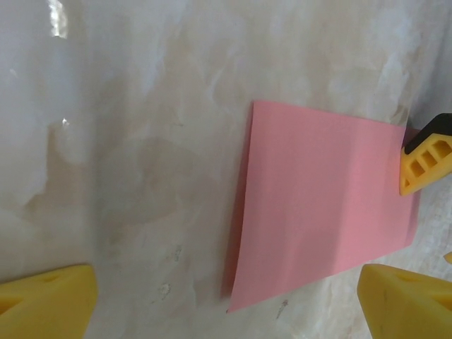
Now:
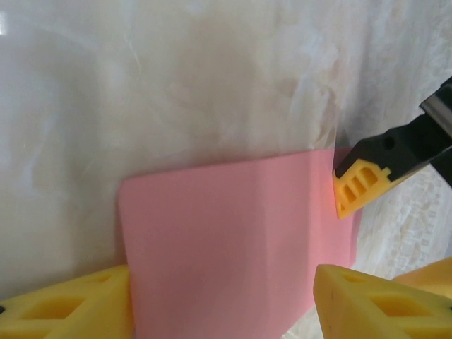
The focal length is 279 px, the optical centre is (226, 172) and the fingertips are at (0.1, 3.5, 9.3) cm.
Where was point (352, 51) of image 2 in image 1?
[432, 39]
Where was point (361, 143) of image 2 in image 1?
[439, 117]
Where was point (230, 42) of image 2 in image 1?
[347, 14]
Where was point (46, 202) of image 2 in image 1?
[217, 112]
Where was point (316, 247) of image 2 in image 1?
[374, 215]
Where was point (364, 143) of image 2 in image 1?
[441, 117]
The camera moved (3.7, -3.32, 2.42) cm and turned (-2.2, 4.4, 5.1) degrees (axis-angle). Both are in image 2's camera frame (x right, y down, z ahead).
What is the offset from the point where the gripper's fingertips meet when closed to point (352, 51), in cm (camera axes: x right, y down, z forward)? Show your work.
Same point in image 1: (432, 39)
Lens distortion: small
Without the rotation = (432, 39) rotated by (2.2, -4.4, -5.1) degrees = (392, 16)
Shift in x = 392 − 352 = 40 px
Pixels from centre = 392 − 226 = 166 px
Depth = (focal length × move right − pixels from centre × move ahead) ÷ shift = (279 × 3.7 − 166 × 2.42) ÷ 40 = (1032.3 − 401.72) ÷ 40 = 630.58 ÷ 40 = 15.8 cm
Right of the camera = (x − centre x) × depth ÷ focal length = (352 − 226) × 15.8 ÷ 279 = 7.1 cm
Down from the camera = (y − centre y) × depth ÷ focal length = (51 − 172) × 15.8 ÷ 279 = -6.9 cm
Offset = (right, down, depth) − fingertips = (7.1, -6.9, 15.8) − (0.1, 3.5, 9.3) = (7.0, -10.4, 6.5) cm
Is that point where the fingertips would close? no
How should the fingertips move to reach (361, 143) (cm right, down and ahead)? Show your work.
Same point in image 1: (439, 117)
Lens distortion: small
Without the rotation = (439, 117) rotated by (2.2, -4.4, -5.1) degrees = (403, 92)
Shift in y = 92 − 143 = -51 px
Pixels from centre = 92 − 172 = -80 px
Depth = (focal length × move down − pixels from centre × move ahead) ÷ shift = (279 × (-3.32) − (-80) × 2.42) ÷ (-51) = (-926.28 − (-193.6)) ÷ (-51) = -732.68 ÷ (-51) = 14.4 cm
Right of the camera = (x − centre x) × depth ÷ focal length = (361 − 226) × 14.4 ÷ 279 = 7.0 cm
Down from the camera = (y − centre y) × depth ÷ focal length = (143 − 172) × 14.4 ÷ 279 = -1.5 cm
Offset = (right, down, depth) − fingertips = (7.0, -1.5, 14.4) − (0.1, 3.5, 9.3) = (6.9, -5.0, 5.1) cm
Is that point where the fingertips would close? no
